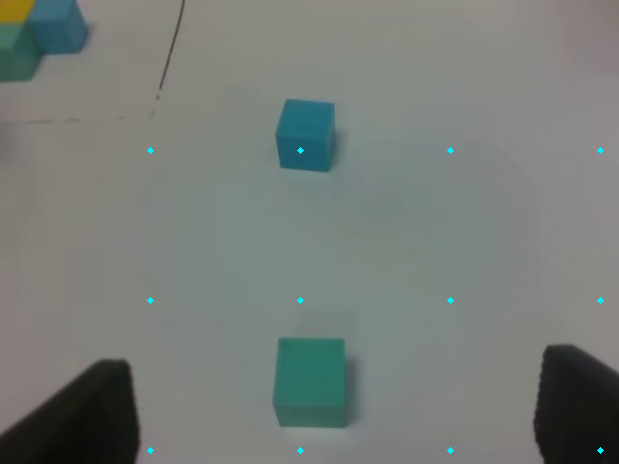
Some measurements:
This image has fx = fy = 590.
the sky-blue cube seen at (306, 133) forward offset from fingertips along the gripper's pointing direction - 32.2 cm
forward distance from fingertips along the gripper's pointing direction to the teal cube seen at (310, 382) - 15.9 cm
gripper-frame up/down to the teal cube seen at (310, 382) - 12.0 cm down
